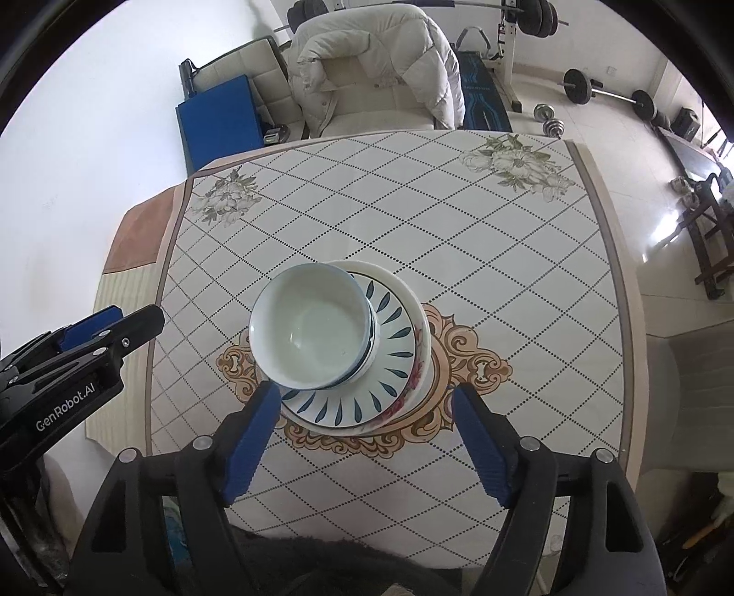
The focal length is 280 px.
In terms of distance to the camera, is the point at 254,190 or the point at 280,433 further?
the point at 254,190

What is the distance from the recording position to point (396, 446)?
300 millimetres

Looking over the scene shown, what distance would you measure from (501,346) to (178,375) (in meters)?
0.484

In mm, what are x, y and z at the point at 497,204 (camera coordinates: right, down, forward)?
(186, -149, 344)

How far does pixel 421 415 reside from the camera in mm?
303

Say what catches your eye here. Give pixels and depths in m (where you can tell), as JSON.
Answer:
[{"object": "white padded jacket", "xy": [376, 64]}, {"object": "top plate", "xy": [395, 342], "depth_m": 0.306}]

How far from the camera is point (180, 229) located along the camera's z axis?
0.479 m

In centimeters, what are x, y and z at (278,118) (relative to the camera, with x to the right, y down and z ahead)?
(-33.6, -75.5, 88.2)

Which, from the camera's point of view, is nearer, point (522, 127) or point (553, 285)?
point (553, 285)

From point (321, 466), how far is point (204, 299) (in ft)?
1.038

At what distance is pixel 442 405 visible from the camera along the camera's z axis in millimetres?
301

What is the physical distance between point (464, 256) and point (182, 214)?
1.821ft

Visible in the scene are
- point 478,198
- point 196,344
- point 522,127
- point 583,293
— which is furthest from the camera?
point 522,127

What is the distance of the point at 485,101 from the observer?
104.9cm

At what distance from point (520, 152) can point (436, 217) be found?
20.5cm

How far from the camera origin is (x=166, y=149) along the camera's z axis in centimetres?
68.2

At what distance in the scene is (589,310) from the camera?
28.1 cm

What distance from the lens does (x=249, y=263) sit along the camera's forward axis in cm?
40.8
